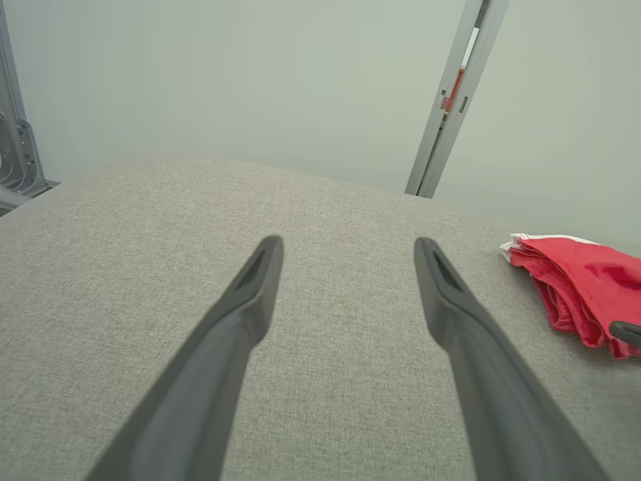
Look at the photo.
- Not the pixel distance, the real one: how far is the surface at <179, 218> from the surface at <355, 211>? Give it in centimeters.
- 20.3 centimeters
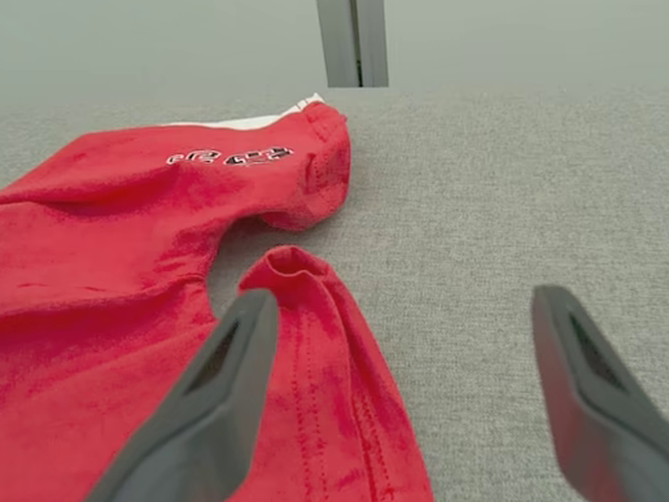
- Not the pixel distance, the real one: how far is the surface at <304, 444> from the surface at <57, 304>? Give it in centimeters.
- 10.1 centimeters
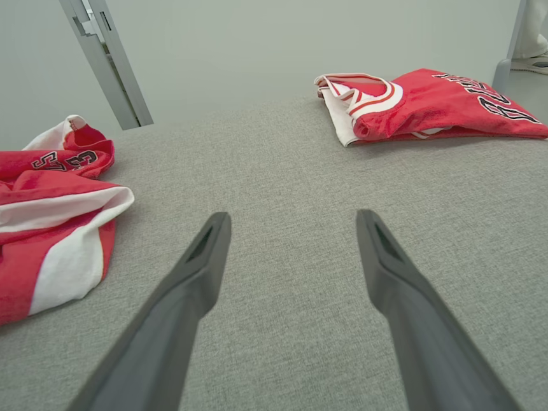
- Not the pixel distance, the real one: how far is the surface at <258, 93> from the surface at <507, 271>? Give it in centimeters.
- 67.9 centimeters
